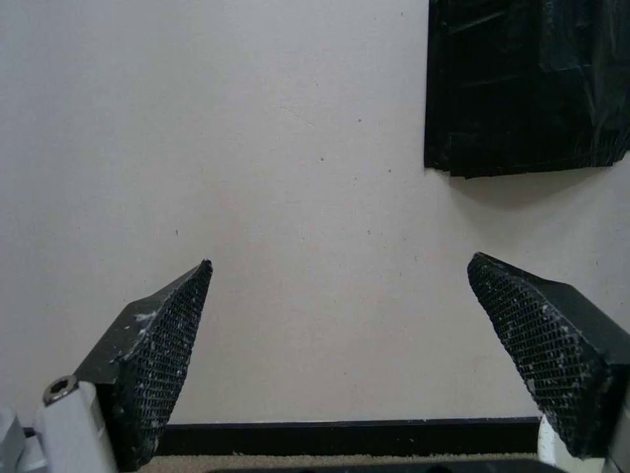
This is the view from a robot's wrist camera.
Give the depth of the surface at (597, 138) relative to the camera.
Roughly 44.5 centimeters
Let me know the depth of the wall near (315, 163).
Roughly 51.7 centimeters
How far from the camera would you say the surface at (245, 149) is?
Roughly 52.3 centimeters
Estimate how far from the lens the surface at (424, 258) is.
Roughly 53.0 centimeters
hey which is further back, the surface at (326, 409) or the surface at (146, 69)
The surface at (326, 409)
Estimate the camera's range to the surface at (363, 33).
Roughly 47.2 centimeters
I want to know how far the surface at (160, 144) is from the camera.
Roughly 53.3 centimeters
